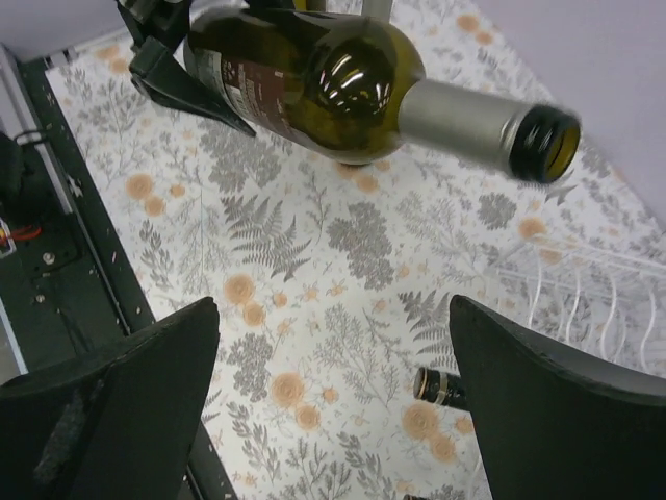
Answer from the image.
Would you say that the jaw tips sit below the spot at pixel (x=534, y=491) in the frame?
No.
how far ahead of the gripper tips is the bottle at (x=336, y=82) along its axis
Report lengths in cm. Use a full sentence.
The remaining forward travel before the fingers are even with the bottle at (x=336, y=82) is 10.3 centimeters.
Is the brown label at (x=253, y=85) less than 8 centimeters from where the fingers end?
no
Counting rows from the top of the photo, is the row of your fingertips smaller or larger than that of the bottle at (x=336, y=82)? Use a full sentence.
The row number is larger for the fingertips.
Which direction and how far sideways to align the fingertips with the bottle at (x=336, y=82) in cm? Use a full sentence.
The off-center distance of the bottle at (x=336, y=82) from the gripper centerline is 0.2 centimeters right.
